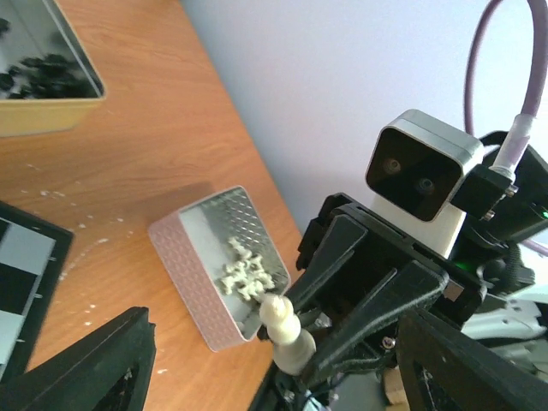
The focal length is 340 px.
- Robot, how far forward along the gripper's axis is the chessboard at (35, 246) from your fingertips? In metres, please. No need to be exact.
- Estimated 0.15 m.
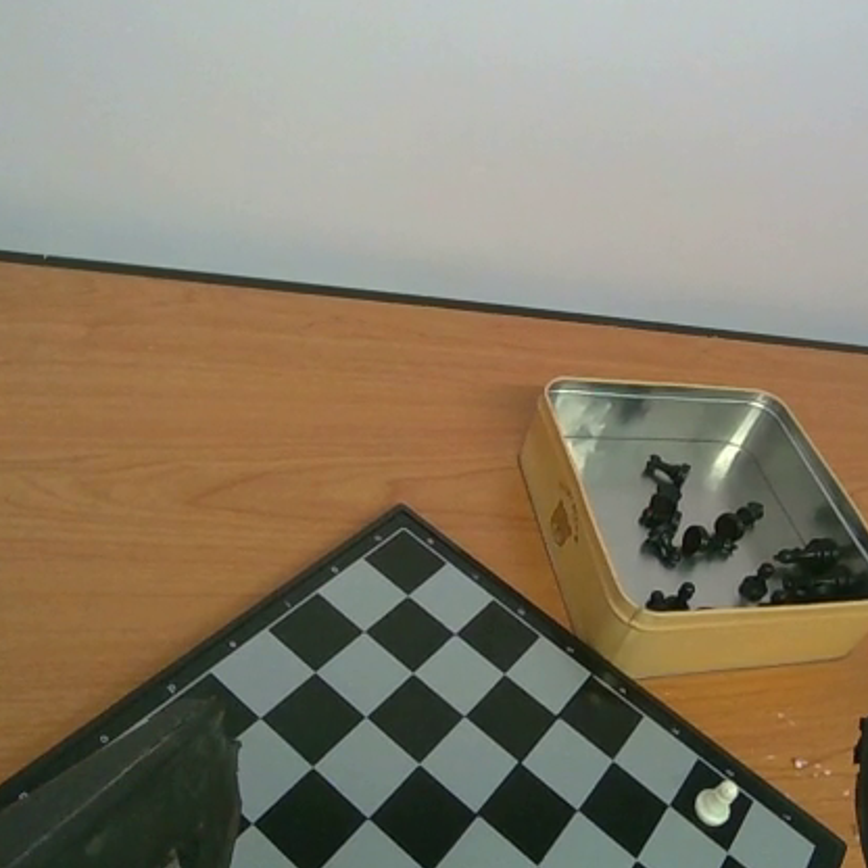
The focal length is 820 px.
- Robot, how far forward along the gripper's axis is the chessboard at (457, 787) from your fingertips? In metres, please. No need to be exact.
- Estimated 0.18 m.
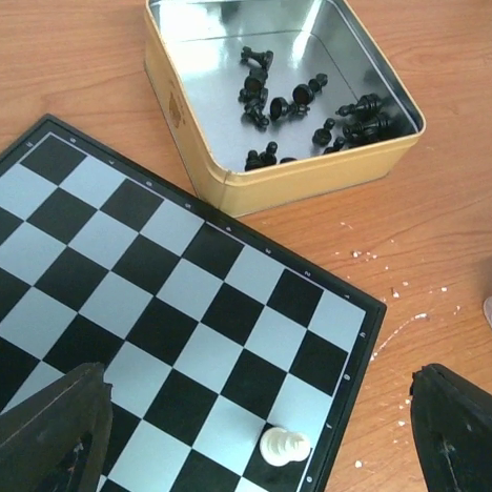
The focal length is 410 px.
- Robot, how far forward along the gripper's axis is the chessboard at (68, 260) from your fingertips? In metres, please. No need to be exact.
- Estimated 0.15 m.
